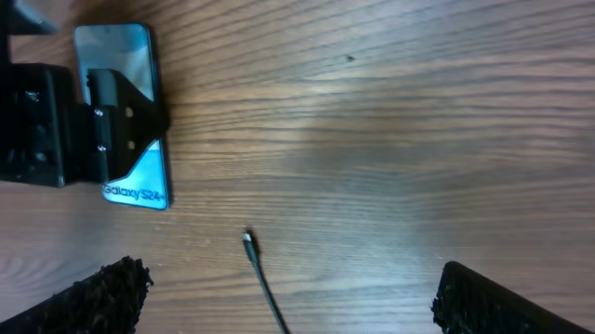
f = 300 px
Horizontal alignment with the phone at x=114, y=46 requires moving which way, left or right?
left
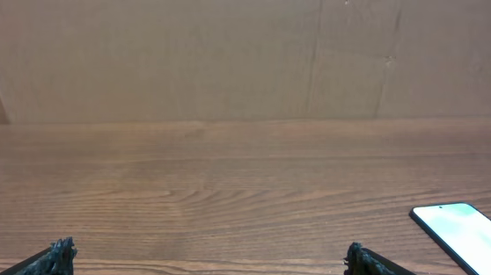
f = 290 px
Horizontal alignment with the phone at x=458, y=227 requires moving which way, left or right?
right
